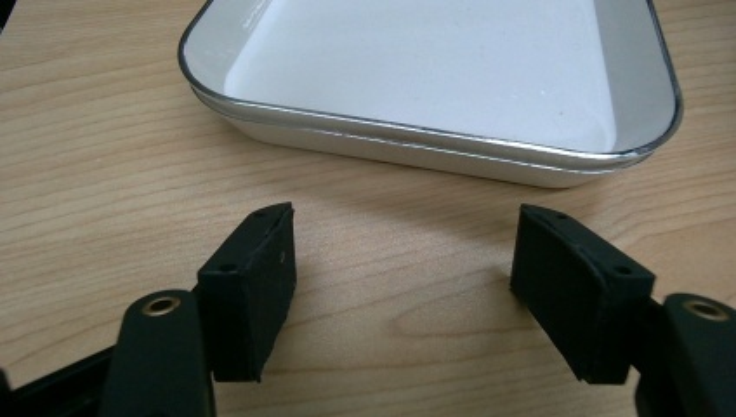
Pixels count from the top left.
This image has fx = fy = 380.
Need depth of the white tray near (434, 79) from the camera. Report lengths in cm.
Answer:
14.9 centimetres
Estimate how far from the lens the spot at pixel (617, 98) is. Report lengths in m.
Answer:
0.140 metres
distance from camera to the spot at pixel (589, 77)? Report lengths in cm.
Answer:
14.9 centimetres
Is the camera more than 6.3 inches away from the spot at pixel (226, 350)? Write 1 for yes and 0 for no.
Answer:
0
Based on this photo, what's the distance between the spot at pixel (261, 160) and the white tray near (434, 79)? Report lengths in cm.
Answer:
7.4 centimetres
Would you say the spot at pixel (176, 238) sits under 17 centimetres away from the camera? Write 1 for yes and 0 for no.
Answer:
1
